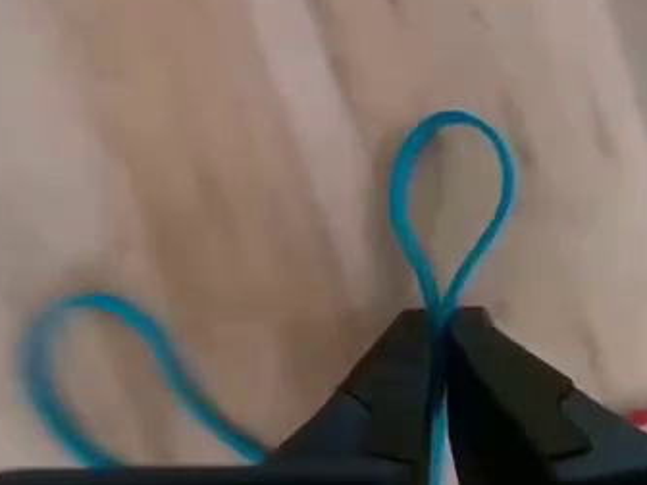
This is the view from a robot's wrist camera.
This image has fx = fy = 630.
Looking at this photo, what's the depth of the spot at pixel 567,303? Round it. ~11 cm.
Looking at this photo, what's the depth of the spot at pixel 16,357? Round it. ~12 cm.
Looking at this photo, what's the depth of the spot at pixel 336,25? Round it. ~11 cm.
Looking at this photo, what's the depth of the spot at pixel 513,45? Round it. ~10 cm.
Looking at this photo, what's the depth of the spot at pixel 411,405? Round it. ~7 cm.
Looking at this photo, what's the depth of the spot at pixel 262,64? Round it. ~11 cm.
